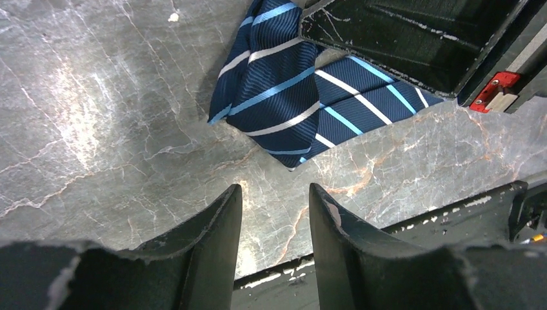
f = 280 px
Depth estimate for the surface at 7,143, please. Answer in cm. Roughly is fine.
12

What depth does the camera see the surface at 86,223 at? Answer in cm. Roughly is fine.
14

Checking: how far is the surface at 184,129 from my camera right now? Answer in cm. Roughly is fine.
15

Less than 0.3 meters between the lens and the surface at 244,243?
yes

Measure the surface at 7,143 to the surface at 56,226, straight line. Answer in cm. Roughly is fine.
4

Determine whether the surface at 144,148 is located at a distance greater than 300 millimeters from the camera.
no

